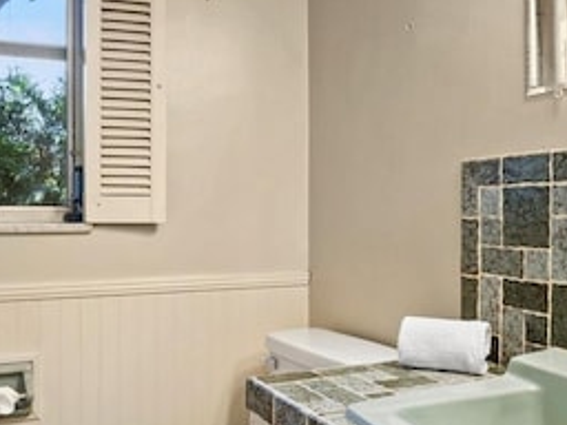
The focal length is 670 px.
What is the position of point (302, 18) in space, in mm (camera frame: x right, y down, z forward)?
(58, -607, 2128)

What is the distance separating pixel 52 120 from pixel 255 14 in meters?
0.69

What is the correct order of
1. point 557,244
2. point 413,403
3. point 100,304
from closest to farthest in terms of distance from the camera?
point 413,403 < point 557,244 < point 100,304

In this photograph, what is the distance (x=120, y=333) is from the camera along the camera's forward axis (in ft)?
6.05

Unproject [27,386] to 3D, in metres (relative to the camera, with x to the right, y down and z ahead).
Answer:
(-0.67, 0.46, 1.72)

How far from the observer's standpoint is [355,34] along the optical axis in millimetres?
1879

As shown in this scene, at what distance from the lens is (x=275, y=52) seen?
82.3 inches

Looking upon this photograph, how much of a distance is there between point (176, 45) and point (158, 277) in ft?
2.21

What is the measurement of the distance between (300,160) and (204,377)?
729 millimetres

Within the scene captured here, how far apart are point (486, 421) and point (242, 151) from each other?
1192 mm

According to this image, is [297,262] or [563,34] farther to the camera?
[297,262]

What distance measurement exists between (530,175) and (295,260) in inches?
36.8

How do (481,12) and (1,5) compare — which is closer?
(481,12)

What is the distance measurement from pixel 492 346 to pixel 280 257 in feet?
2.75

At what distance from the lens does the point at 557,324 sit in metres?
1.22

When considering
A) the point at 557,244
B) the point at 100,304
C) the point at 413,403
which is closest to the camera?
the point at 413,403

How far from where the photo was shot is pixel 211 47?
78.8 inches

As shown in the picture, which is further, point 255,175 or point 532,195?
point 255,175

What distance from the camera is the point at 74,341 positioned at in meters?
1.79

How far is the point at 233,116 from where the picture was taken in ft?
6.65

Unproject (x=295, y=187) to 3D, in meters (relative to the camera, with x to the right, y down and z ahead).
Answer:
(0.04, -0.08, 2.10)

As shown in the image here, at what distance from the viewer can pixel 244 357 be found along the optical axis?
6.58ft

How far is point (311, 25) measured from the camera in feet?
6.92
